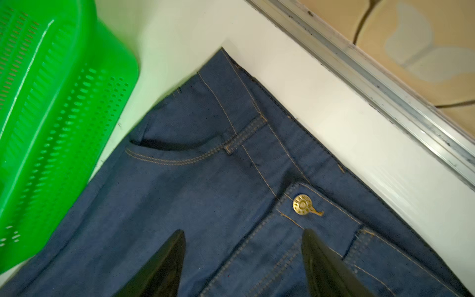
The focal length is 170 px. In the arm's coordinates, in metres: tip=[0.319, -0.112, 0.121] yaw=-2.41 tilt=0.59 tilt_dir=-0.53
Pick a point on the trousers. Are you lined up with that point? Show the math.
Trousers: at (210, 170)
Where the gripper would land: (257, 201)
Gap right in the picture ≈ -0.053 m
Gap up in the picture ≈ 0.031 m
Picture right, in the arm's axes = (cos(yaw), sin(yaw)) = (cos(-2.41), sin(-2.41)) = (-0.744, -0.668)
Picture up, in the arm's axes = (-sin(yaw), cos(yaw)) = (0.668, -0.744)
Move = gap right · picture right + gap up · picture up = -0.053 · (-0.744, -0.668) + 0.031 · (0.668, -0.744) = (0.060, 0.012) m
New position = tip + move = (0.319, -0.112) + (0.060, 0.012) = (0.379, -0.100) m
Length of the move = √(0.060² + 0.012²) = 0.061 m
Lined up (within 0.02 m)? 0.061 ≥ 0.02, so no
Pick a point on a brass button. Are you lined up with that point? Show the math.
Brass button: at (302, 201)
Where the gripper would land: (257, 201)
Gap right in the picture ≈ 0.047 m
Gap up in the picture ≈ 0.003 m
Picture right, in the arm's axes = (cos(yaw), sin(yaw)) = (cos(-2.41), sin(-2.41)) = (-0.744, -0.668)
Picture up, in the arm's axes = (-sin(yaw), cos(yaw)) = (0.668, -0.744)
Move = gap right · picture right + gap up · picture up = 0.047 · (-0.744, -0.668) + 0.003 · (0.668, -0.744) = (-0.033, -0.034) m
New position = tip + move = (0.319, -0.112) + (-0.033, -0.034) = (0.286, -0.146) m
Length of the move = √((-0.033)² + (-0.034)²) = 0.047 m
Lined up (within 0.02 m)? 0.047 ≥ 0.02, so no
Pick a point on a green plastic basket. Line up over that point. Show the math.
Green plastic basket: at (70, 70)
Where the gripper would land: (257, 201)
Gap right in the picture ≈ -0.154 m
Gap up in the picture ≈ 0.116 m
Picture right, in the arm's axes = (cos(yaw), sin(yaw)) = (cos(-2.41), sin(-2.41)) = (-0.744, -0.668)
Picture up, in the arm's axes = (-sin(yaw), cos(yaw)) = (0.668, -0.744)
Move = gap right · picture right + gap up · picture up = -0.154 · (-0.744, -0.668) + 0.116 · (0.668, -0.744) = (0.192, 0.017) m
New position = tip + move = (0.319, -0.112) + (0.192, 0.017) = (0.511, -0.095) m
Length of the move = √(0.192² + 0.017²) = 0.193 m
Already lined up (within 0.02 m)? 0.193 ≥ 0.02, so no
